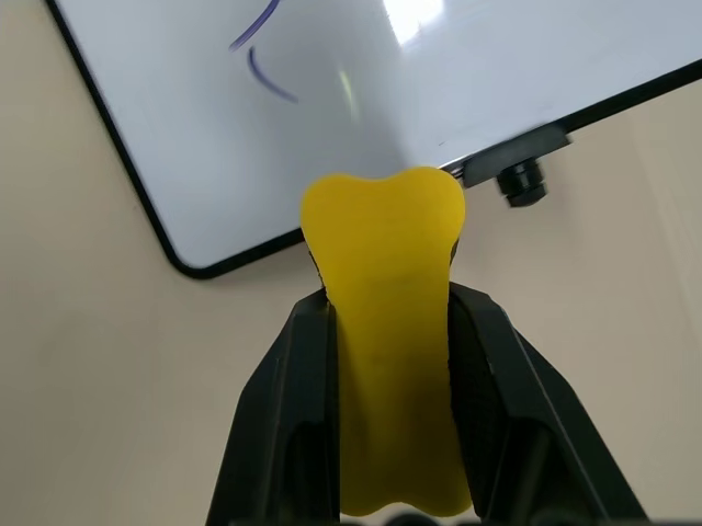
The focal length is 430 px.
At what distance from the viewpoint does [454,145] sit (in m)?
0.14

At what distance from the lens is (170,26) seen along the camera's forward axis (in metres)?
0.14

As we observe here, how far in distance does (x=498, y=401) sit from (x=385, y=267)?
0.03 metres

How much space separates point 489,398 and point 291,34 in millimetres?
124

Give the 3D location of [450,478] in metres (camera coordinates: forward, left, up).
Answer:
(0.079, -0.019, -0.040)

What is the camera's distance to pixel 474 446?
7.1 cm

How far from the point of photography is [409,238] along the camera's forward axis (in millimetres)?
82

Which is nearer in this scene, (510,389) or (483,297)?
(510,389)

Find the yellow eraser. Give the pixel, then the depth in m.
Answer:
(386, 330), 0.081 m

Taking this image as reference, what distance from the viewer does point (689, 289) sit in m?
0.15

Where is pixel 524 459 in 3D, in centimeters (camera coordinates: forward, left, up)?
(6.2, -2.6, -2.8)

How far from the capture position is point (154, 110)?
14.6 centimetres

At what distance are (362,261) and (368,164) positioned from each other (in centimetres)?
7.0

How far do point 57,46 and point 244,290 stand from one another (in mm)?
103

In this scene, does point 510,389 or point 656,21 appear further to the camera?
point 656,21

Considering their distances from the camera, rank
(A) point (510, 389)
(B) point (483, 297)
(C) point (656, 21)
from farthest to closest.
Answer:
(C) point (656, 21) → (B) point (483, 297) → (A) point (510, 389)

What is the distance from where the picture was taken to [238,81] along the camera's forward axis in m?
0.14

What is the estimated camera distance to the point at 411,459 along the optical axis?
8.0cm
